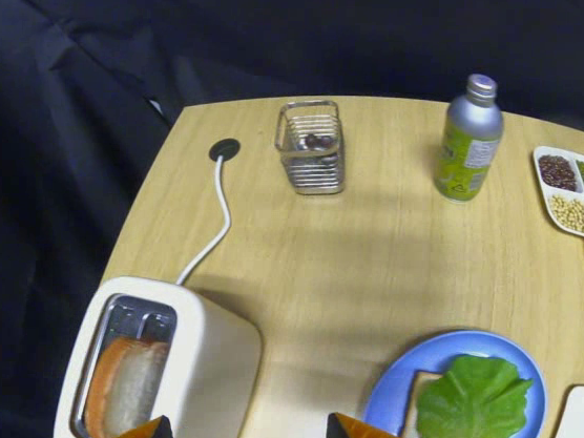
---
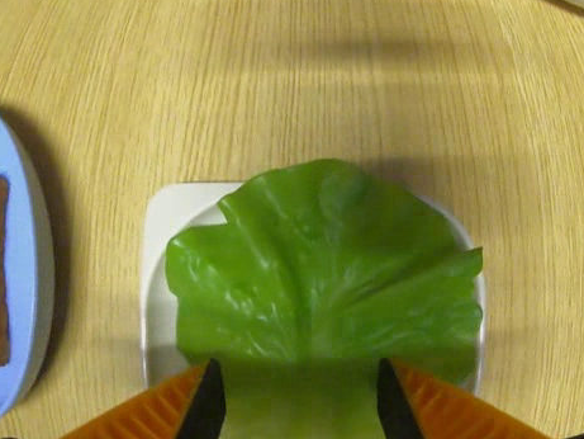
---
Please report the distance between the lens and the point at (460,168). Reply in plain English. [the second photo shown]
Around 178 mm.
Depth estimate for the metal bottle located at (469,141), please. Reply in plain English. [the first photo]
Looks like 315 mm.
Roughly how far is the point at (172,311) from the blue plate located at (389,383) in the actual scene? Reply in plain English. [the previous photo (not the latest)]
It comes to 226 mm.
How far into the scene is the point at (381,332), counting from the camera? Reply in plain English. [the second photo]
Looks like 150 mm.
